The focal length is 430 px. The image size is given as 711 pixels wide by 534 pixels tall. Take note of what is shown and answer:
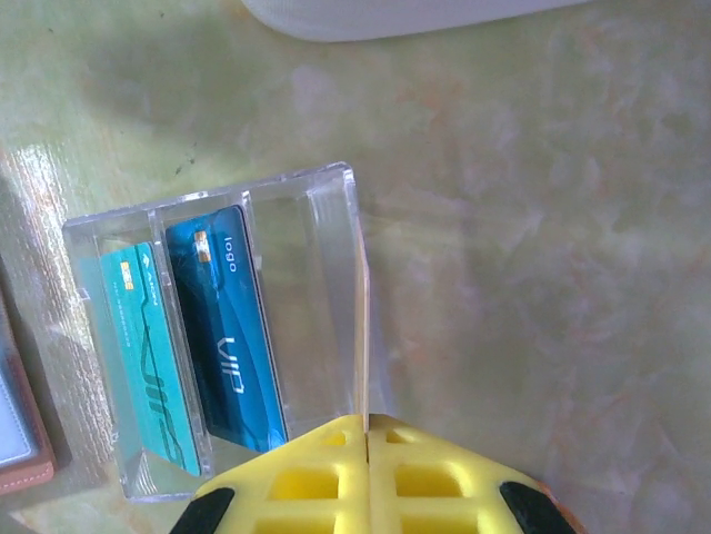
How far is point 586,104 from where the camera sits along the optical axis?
0.194 m

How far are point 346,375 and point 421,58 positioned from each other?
0.146 meters

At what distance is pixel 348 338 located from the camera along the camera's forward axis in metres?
0.198

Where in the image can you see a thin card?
(363,345)

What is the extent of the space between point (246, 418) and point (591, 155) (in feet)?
0.607

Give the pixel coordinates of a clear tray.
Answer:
(210, 196)

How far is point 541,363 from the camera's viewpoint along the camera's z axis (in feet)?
0.663

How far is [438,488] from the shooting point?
0.072m

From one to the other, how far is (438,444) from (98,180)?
0.607ft

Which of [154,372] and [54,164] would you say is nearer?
[154,372]

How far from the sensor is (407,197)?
19.4 centimetres

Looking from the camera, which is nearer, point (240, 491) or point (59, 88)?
point (240, 491)

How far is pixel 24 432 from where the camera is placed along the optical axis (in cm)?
18.7

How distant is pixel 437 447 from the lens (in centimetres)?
7.5

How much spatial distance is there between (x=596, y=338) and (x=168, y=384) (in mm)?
187

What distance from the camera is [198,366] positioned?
0.169 metres

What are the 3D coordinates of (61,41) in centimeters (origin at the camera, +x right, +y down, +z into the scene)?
(-12.8, -9.7, 18.4)

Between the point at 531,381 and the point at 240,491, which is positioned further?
the point at 531,381

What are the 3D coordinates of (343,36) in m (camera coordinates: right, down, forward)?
(-0.006, -0.099, 0.185)
